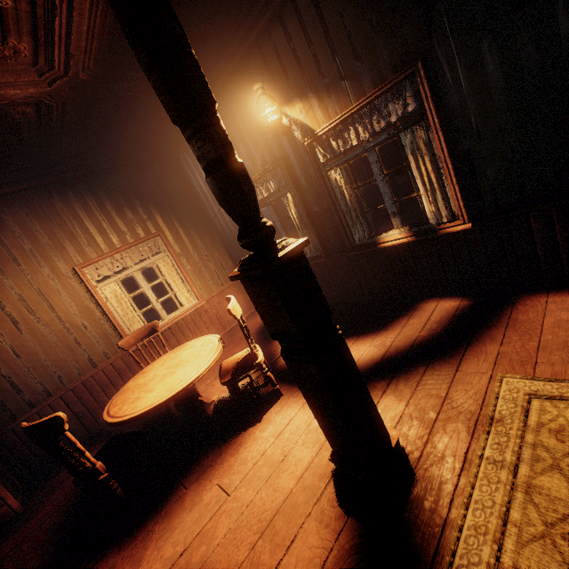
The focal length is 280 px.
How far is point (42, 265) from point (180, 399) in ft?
10.6

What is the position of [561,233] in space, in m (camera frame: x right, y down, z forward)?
(2.48, -0.46, 2.55)

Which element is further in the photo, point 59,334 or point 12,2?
point 59,334

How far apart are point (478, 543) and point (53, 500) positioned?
439 centimetres

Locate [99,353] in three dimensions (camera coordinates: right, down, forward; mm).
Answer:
(-3072, 1142, 4715)

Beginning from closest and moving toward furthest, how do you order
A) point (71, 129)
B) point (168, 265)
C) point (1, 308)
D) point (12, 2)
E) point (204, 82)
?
point (204, 82), point (12, 2), point (71, 129), point (1, 308), point (168, 265)

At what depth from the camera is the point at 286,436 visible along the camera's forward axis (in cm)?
261

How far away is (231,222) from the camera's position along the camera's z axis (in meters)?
5.81

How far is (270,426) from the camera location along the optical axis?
284cm

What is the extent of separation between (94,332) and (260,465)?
3.78 meters

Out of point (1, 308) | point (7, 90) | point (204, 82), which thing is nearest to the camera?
point (204, 82)

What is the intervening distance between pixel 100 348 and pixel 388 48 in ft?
18.4

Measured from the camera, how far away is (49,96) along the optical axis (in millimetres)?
3045

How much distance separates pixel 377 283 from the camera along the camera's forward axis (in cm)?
413

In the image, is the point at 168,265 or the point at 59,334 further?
the point at 168,265

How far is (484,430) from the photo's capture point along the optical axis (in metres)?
1.85

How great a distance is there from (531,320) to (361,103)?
8.82ft

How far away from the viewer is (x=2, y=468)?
377 cm

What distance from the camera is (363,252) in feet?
13.2

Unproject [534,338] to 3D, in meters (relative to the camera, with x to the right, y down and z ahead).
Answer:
(2.07, 0.44, 2.35)

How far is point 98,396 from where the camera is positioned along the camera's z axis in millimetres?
4617

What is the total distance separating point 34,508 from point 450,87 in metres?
6.42

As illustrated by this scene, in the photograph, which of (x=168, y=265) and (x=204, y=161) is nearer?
(x=204, y=161)
